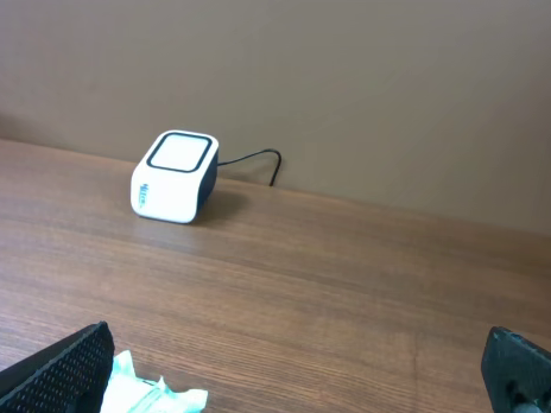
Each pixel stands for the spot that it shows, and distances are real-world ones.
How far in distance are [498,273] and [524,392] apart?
45.9cm

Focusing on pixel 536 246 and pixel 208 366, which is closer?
pixel 208 366

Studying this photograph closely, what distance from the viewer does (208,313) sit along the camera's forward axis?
14.38 inches

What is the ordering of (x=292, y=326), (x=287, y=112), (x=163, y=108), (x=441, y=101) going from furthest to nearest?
(x=163, y=108)
(x=287, y=112)
(x=441, y=101)
(x=292, y=326)

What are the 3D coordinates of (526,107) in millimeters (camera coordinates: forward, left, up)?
(510, -349, 138)

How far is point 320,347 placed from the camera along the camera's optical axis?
0.34m

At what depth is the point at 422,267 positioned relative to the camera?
0.47m

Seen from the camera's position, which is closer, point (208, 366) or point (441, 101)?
point (208, 366)

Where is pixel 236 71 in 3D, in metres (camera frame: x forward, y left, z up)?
(0.583, 0.057, 0.203)

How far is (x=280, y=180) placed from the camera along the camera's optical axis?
2.109 ft

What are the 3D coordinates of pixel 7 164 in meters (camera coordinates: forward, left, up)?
(0.627, 0.420, 0.067)

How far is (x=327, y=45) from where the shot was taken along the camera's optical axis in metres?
0.54

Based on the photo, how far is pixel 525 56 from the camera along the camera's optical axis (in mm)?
485

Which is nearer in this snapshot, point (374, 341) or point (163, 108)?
point (374, 341)

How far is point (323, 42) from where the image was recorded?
0.54 meters

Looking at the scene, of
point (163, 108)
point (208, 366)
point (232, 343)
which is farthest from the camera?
point (163, 108)

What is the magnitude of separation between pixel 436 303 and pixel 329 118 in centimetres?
30.9

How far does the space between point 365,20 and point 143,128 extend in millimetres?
393

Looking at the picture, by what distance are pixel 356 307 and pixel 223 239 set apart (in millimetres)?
186

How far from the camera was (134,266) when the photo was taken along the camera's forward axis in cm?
42.0

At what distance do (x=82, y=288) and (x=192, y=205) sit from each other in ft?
0.53

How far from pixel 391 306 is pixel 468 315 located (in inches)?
3.29

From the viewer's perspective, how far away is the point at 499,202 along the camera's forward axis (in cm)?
57.4
